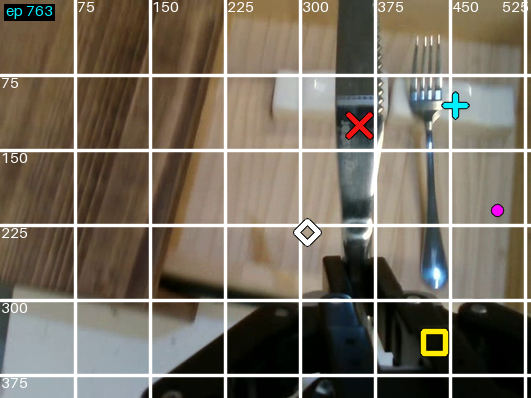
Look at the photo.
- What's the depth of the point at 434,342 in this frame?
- 109 mm
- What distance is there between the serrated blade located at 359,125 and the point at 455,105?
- 316 mm
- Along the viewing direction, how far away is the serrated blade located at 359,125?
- 163 mm
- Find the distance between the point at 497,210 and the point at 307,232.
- 165 mm
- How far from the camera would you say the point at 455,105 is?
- 443 mm
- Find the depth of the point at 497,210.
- 439 mm
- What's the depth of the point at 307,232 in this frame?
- 445 mm
